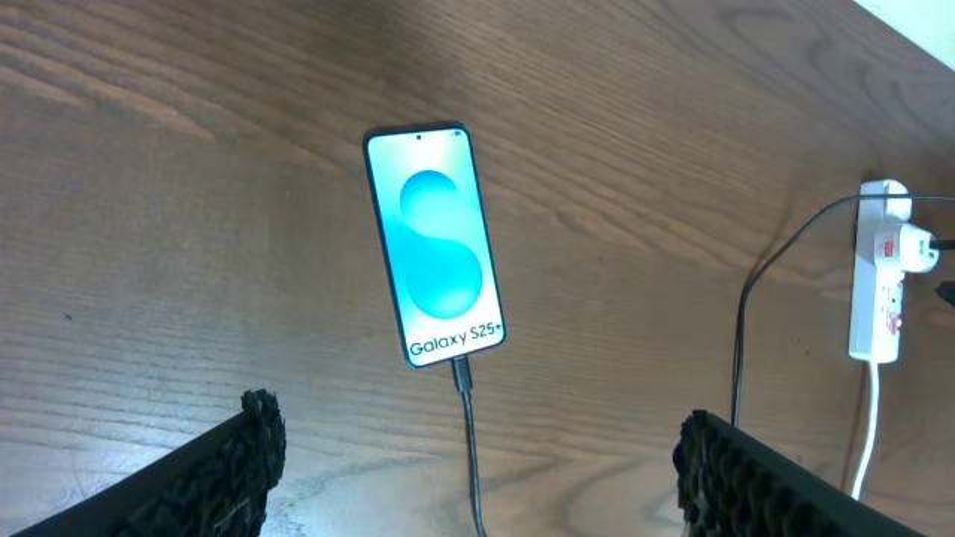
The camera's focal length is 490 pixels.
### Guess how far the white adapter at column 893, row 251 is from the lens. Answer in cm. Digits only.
50.5

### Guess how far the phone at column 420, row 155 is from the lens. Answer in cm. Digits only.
32.5

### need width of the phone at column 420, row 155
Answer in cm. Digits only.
7.4

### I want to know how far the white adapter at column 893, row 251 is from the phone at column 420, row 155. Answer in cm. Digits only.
51.1

